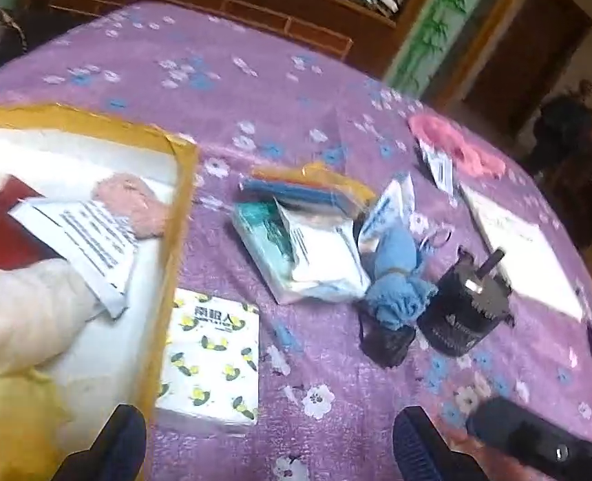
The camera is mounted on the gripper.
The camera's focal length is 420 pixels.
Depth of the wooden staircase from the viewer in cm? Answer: I don't see a wooden staircase.
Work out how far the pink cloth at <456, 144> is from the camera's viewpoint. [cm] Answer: Roughly 65.0 cm
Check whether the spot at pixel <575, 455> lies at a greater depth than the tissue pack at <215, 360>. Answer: No
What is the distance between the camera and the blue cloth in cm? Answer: Roughly 29.0 cm
